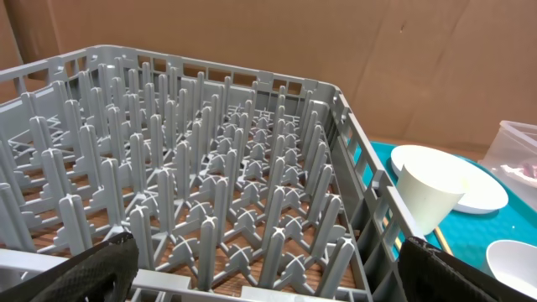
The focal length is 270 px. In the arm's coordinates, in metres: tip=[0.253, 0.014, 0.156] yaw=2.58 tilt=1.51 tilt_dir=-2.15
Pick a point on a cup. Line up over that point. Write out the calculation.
Cup: at (428, 195)
Where the gripper would land: below the image
Gap right in the image ~ 0.200 m
Gap up in the image ~ 0.178 m
Image right, in the arm's axes = (cos(yaw), sin(yaw)) = (cos(2.58), sin(2.58)) = (-0.846, 0.533)
Image up, in the arm's axes = (-sin(yaw), cos(yaw)) = (-0.533, -0.846)
Move = gap right * image right + gap up * image up = 0.200 * (-0.846, 0.533) + 0.178 * (-0.533, -0.846) = (-0.264, -0.044) m
New position = tip + move = (0.253, 0.014) + (-0.264, -0.044) = (-0.011, -0.030) m
Length of the move = sqrt((-0.264)**2 + (-0.044)**2) = 0.268 m
Lined up already (within 0.02 m)? 0.268 >= 0.02, so no
